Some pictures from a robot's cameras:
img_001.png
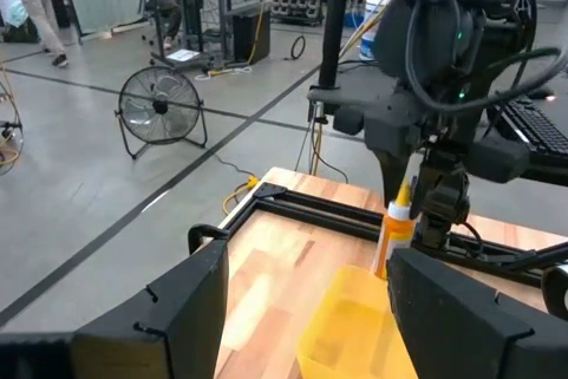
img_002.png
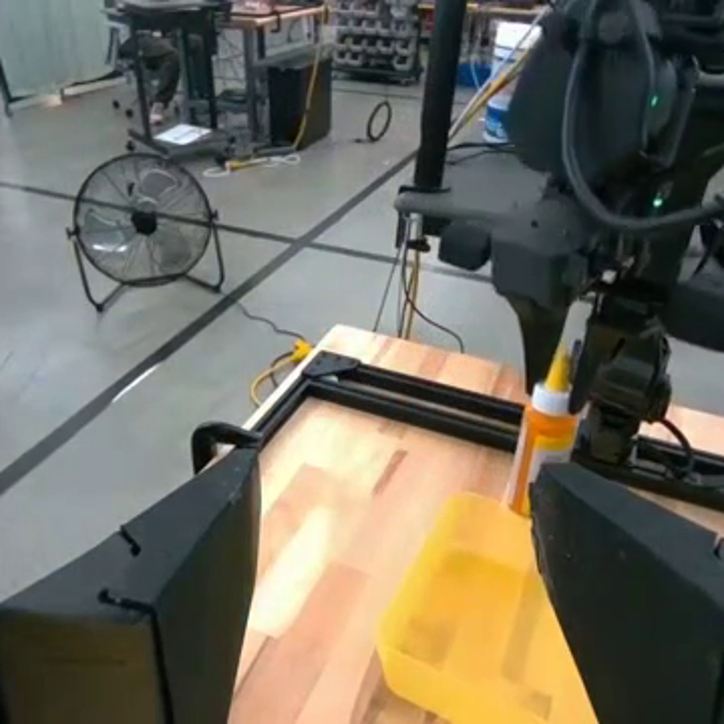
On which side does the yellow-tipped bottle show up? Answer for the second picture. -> right
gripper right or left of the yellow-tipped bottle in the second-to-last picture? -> left
